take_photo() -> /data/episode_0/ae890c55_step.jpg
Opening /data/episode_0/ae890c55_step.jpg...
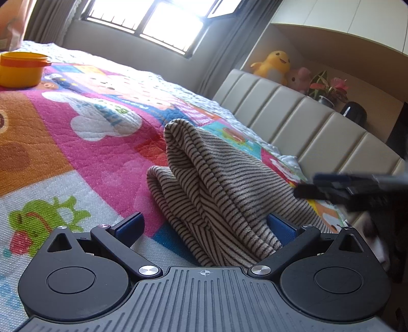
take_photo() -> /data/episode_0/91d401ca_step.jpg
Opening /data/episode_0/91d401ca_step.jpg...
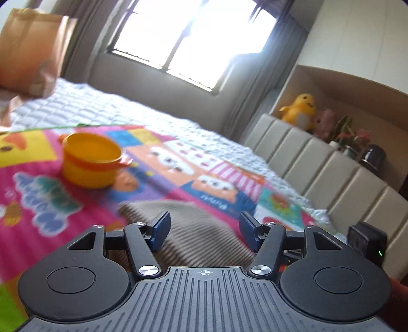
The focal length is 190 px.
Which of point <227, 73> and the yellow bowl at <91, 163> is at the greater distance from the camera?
Point <227, 73>.
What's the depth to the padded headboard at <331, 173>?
About 0.830 metres.
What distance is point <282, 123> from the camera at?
About 1.240 metres.
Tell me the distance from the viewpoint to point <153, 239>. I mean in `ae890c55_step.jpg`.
About 0.140 metres.
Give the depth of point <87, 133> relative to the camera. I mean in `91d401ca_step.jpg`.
About 0.334 metres.
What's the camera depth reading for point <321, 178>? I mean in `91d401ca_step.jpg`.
About 0.872 metres.
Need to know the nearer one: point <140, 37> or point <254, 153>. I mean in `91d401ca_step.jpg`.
Point <254, 153>.
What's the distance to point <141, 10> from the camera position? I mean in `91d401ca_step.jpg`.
About 1.437 metres.
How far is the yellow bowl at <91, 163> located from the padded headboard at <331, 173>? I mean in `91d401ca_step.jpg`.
About 1.012 metres.
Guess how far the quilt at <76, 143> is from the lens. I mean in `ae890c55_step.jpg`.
About 0.170 metres.
